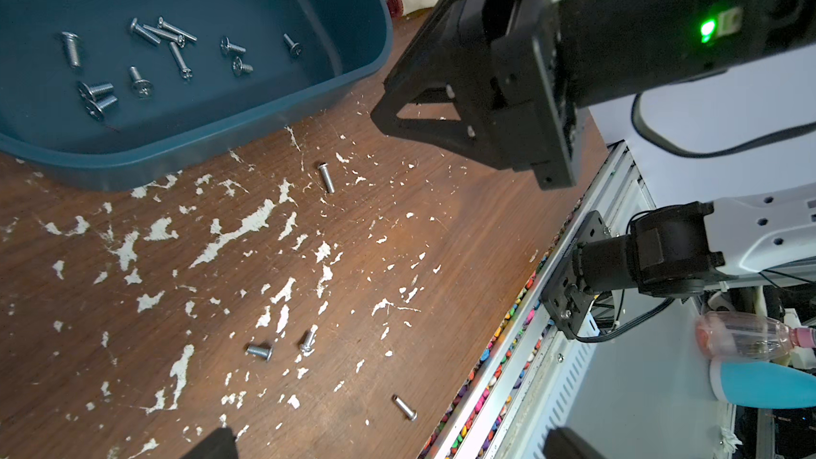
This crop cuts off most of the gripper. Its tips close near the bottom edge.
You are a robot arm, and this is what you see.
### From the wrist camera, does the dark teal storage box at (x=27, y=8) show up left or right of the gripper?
left

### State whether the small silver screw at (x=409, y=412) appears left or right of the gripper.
right

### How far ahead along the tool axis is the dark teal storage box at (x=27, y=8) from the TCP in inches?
6.2 inches

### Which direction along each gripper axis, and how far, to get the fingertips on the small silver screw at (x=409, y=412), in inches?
right by 0.8 inches, down by 5.3 inches, forward by 4.8 inches

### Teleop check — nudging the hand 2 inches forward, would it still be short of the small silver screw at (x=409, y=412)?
yep

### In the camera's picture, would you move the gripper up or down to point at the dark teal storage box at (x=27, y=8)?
up

